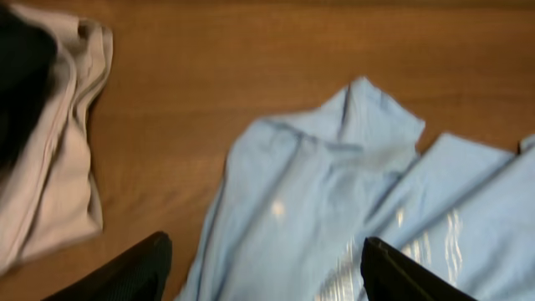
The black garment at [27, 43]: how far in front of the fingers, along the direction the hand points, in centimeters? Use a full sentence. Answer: The axial distance from the jaws to the black garment at [27, 43] is 15.5 centimeters.
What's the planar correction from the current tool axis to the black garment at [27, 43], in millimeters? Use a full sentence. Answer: To line the gripper up with the black garment at [27, 43] in its own frame, it should move 189 millimeters left and 55 millimeters up.
